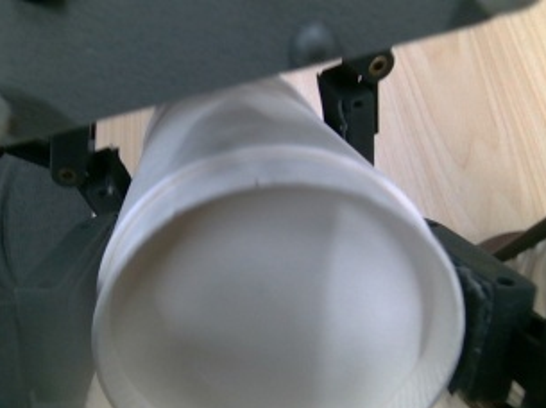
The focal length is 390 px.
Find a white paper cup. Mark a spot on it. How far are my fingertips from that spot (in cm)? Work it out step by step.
Where the fingertips would meet: at (248, 237), depth ≈ 11.2 cm
White paper cup: at (280, 314), depth ≈ 7.0 cm
Ahead = object depth - fingertip depth = 7.0 - 11.2 = -4.2 cm
Right of the fingertips ≈ 0.2 cm
Down from the fingertips ≈ 1.1 cm
Distance = √(ahead² + right² + down²) = √((-4.2)² + 0.2² + 1.1²) = 4.3 cm
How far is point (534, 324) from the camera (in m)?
0.07
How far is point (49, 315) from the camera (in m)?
0.06
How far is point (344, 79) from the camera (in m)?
0.12
